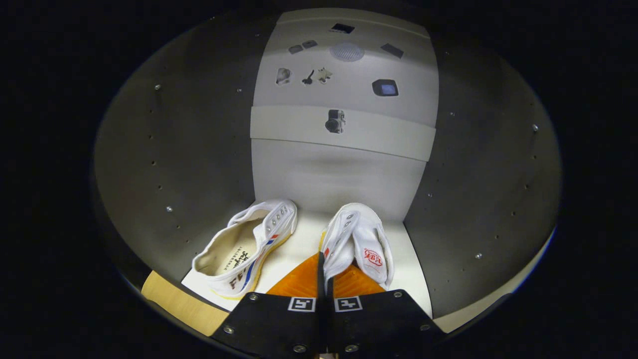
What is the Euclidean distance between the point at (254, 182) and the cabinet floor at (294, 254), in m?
Approximately 0.201 m.
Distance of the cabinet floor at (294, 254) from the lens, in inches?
Approximately 8.9 in.
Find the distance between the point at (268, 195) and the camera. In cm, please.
Approximately 34.8 cm.
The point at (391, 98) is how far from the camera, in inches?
Approximately 8.8 in.
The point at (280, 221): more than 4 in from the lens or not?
Yes.
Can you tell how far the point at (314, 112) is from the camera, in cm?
Approximately 25.3 cm.
